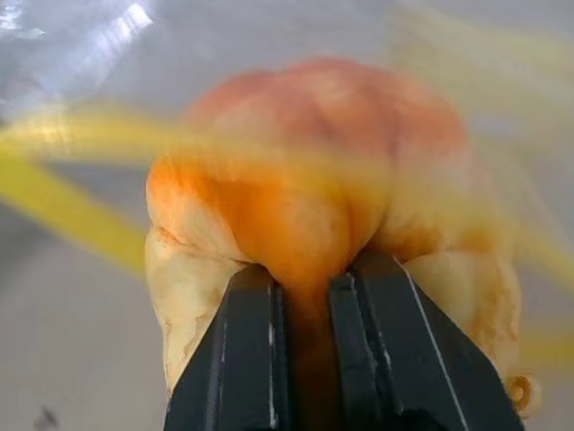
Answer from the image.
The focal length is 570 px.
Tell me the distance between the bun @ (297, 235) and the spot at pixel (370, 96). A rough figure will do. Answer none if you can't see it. Approximately 0.03 m.
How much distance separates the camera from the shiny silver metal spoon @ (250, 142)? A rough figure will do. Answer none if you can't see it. none
